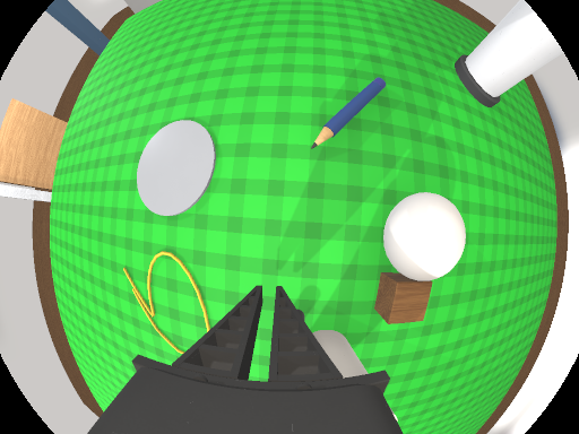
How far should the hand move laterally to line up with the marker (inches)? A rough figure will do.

right 3 inches

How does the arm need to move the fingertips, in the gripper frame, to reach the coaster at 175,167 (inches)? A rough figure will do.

left 4 inches, up 4 inches, forward 1 inch

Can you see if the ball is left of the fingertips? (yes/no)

no

